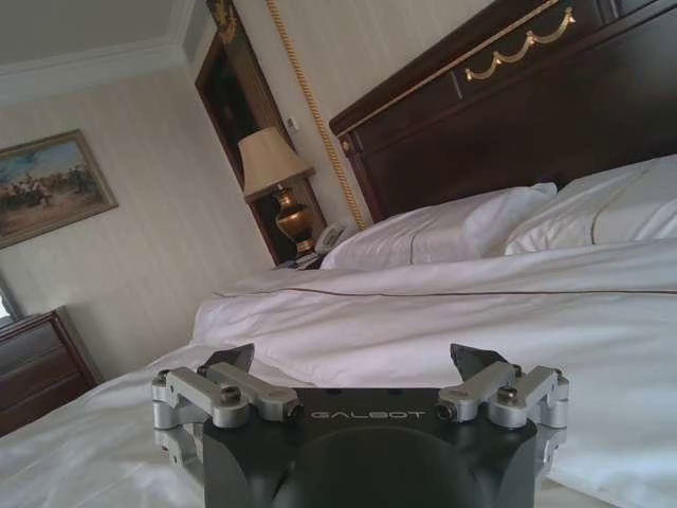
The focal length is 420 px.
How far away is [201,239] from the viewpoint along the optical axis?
11.078 ft

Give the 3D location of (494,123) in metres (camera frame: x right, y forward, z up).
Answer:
(0.507, 1.302, 0.422)

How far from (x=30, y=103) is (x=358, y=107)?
8.286 ft

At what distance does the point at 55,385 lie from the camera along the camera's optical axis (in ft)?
8.085

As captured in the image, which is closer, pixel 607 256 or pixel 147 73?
pixel 607 256

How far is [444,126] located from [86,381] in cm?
252.5

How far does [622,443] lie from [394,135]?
1549 mm

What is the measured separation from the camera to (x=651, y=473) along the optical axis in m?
0.258

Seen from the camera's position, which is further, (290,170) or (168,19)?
(168,19)

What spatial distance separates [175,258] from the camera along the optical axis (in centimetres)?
327.2

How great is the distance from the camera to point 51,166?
2.900 m

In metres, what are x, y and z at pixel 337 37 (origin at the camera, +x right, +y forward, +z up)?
(0.017, 1.776, 0.946)

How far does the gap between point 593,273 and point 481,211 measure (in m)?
0.797

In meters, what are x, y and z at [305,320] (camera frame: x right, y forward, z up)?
(-0.052, 0.754, -0.115)

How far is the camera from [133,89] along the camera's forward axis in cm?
319.3

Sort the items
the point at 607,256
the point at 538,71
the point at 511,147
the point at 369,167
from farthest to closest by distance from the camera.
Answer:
the point at 369,167 → the point at 511,147 → the point at 538,71 → the point at 607,256

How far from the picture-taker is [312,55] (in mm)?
1978

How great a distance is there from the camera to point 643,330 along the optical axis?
1.048ft

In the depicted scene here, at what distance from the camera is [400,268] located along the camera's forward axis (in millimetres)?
705

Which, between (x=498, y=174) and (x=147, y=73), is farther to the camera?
(x=147, y=73)

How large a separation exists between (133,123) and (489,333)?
3432 millimetres

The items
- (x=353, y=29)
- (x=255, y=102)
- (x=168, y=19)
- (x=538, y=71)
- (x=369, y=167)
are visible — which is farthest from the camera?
(x=168, y=19)

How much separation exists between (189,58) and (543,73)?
2.941m
